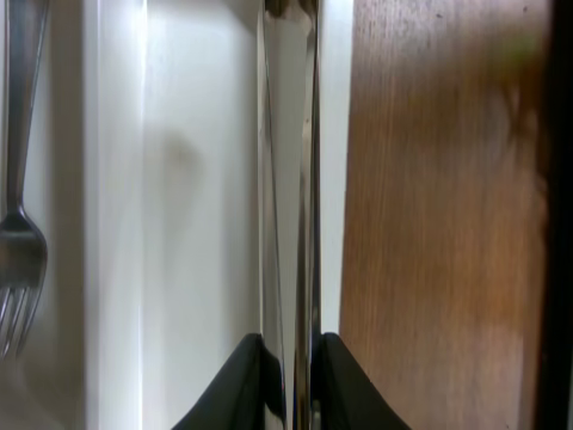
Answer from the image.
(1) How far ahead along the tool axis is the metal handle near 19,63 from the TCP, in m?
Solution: 0.13 m
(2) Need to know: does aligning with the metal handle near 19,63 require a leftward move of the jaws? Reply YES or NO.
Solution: YES
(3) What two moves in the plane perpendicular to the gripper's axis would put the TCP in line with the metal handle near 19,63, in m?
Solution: 0.13 m to the left, 0.06 m up
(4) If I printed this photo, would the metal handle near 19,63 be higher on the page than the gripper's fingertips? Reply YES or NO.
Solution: YES
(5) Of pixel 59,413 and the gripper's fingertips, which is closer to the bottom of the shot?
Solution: pixel 59,413
